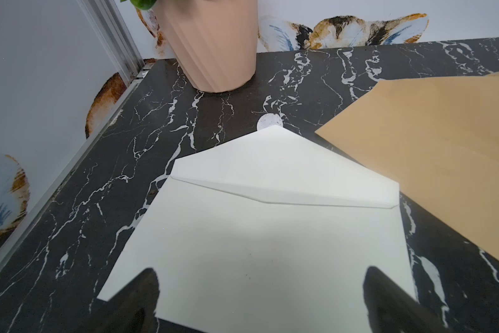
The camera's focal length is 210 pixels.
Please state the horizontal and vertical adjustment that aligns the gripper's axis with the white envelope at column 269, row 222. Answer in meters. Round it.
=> Right: 0.01 m, down: 0.04 m
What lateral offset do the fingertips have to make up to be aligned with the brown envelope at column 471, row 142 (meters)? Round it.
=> Right: 0.20 m
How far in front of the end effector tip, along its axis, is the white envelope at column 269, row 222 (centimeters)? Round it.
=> 7 cm
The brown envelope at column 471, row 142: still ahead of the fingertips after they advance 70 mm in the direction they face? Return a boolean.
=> True
